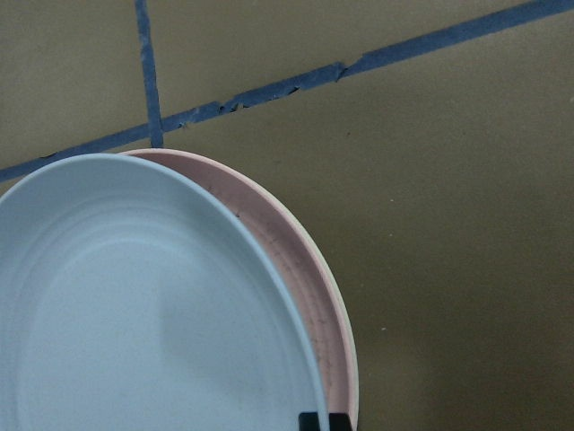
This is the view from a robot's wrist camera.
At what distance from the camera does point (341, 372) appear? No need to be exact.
0.19 meters
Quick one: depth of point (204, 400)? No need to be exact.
0.18 meters
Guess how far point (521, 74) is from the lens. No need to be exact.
0.20 meters
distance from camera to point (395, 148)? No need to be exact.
0.21 meters
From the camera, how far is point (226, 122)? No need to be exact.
0.25 meters
